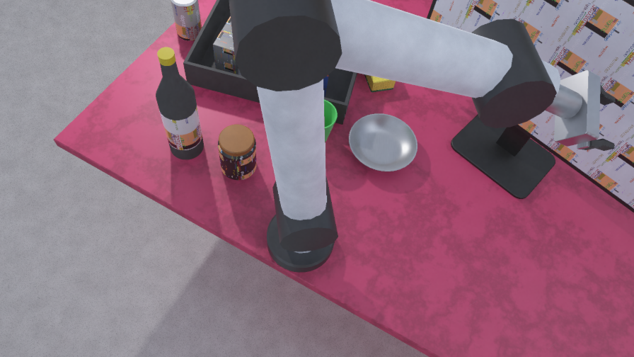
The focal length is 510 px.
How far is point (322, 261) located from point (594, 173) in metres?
0.609

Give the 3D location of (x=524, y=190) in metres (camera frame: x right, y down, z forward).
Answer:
(0.484, 0.027, 1.196)

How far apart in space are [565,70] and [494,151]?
29.5 cm

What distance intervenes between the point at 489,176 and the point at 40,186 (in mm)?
1683

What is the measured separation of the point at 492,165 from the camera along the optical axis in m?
1.223

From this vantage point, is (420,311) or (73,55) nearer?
(420,311)

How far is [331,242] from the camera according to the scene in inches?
38.14

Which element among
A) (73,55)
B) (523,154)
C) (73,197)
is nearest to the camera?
(523,154)

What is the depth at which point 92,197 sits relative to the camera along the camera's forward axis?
199.8 centimetres

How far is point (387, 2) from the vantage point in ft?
4.891

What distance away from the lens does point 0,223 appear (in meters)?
1.913

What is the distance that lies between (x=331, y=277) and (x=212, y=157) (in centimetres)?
38.6

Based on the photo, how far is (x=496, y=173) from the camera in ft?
3.975

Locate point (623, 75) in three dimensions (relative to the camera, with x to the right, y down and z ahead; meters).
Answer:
(0.547, -0.184, 0.915)

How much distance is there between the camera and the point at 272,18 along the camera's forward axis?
1.548ft

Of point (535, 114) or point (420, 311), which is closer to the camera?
point (535, 114)

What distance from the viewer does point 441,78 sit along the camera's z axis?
2.142 feet
